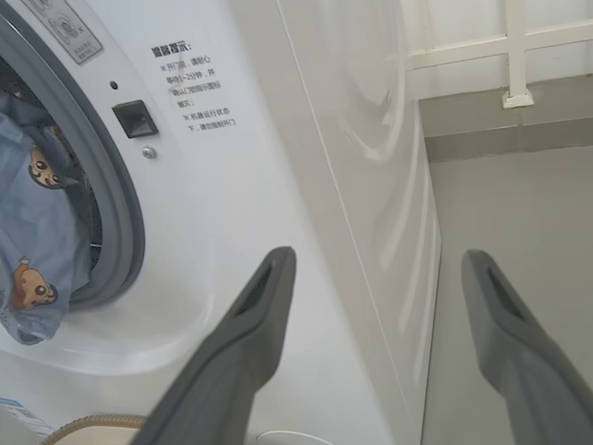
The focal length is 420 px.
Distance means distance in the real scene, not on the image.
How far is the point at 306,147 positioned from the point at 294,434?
0.989 feet

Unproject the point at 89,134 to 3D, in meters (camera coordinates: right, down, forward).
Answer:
(-0.127, -0.055, 0.279)

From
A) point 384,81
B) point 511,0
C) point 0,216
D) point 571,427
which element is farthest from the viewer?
point 511,0

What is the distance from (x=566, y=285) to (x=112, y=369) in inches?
23.31

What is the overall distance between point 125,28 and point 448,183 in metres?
0.809

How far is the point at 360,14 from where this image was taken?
345 mm

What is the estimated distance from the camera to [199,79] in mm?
209

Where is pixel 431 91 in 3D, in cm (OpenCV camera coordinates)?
(34.2, -33.4, 102.3)

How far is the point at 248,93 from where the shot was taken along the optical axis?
20.5cm

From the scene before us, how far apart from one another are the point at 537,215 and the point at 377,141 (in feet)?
1.668

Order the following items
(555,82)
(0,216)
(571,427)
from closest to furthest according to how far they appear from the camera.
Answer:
(571,427)
(0,216)
(555,82)

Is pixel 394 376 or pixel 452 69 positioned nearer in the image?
pixel 394 376

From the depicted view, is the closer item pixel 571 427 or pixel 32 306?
pixel 571 427

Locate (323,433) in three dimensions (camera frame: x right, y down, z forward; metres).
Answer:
(0.026, 0.194, 0.402)

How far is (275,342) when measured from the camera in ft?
0.297

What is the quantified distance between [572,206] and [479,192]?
0.595ft

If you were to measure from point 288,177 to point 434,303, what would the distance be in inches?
18.32

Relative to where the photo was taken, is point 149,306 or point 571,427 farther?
point 149,306

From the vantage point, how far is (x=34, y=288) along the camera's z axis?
0.362 meters

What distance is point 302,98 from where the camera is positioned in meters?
0.240

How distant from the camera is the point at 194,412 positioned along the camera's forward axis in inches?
2.70

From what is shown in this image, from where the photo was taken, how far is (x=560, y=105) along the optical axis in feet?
2.867

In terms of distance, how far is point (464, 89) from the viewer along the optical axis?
996 millimetres
